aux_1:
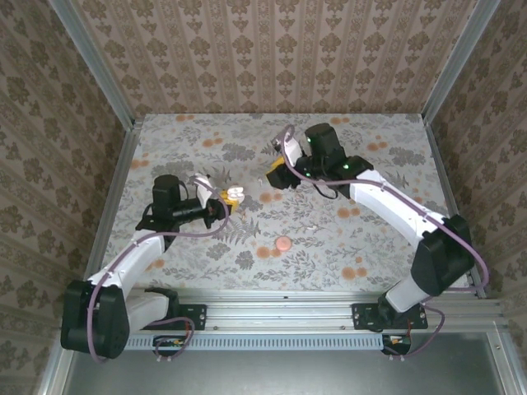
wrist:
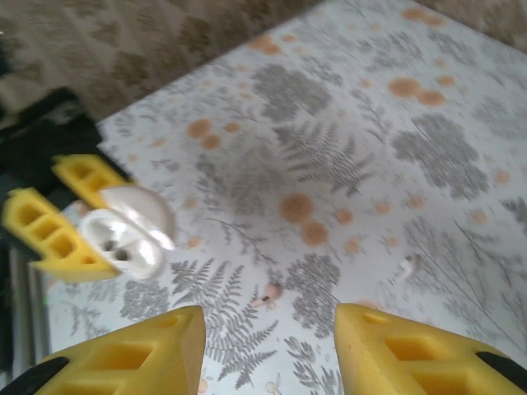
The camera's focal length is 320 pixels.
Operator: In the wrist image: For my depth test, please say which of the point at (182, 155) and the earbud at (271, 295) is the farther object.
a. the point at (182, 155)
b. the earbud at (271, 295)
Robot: a
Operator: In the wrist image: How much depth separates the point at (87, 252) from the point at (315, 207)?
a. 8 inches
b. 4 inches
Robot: a
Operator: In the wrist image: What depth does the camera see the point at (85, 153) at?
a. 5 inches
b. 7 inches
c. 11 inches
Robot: b
